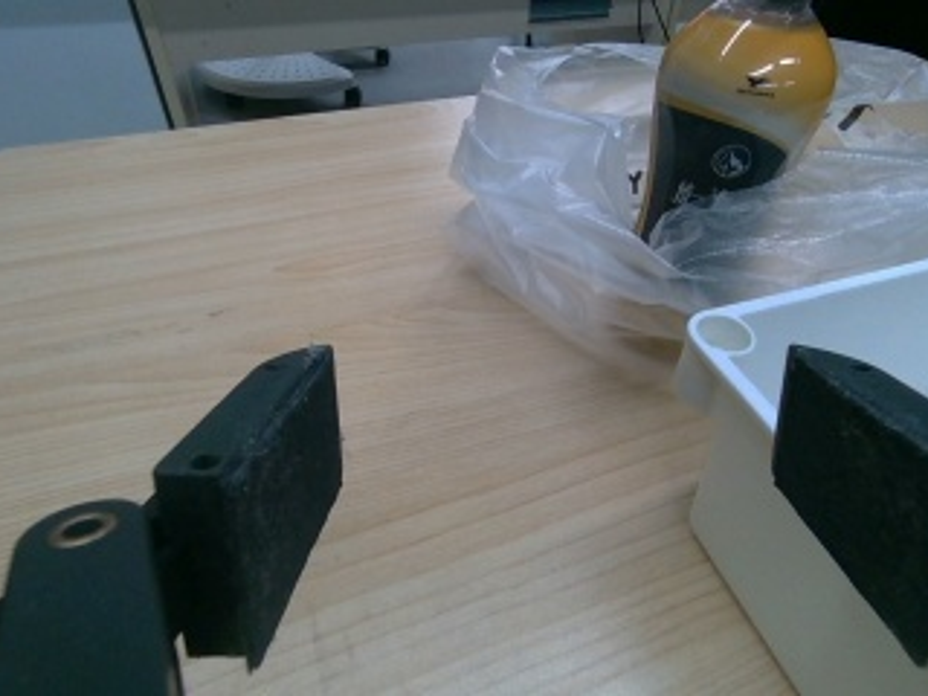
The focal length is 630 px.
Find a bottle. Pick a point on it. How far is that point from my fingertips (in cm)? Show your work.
Where the fingertips would meet: at (544, 390), depth ≈ 11.4 cm
Bottle: at (749, 59), depth ≈ 19.8 cm
Forward = object depth − fingertip depth = 19.8 − 11.4 = 8.4 cm
Right of the fingertips ≈ 7.2 cm
Down from the fingertips ≈ -9.9 cm
Straight-line distance = √(forward² + right² + down²) = √(8.4² + 7.2² + (-9.9)²) = 14.8 cm
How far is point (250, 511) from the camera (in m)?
0.069
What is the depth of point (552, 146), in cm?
25.4
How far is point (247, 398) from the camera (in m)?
0.081
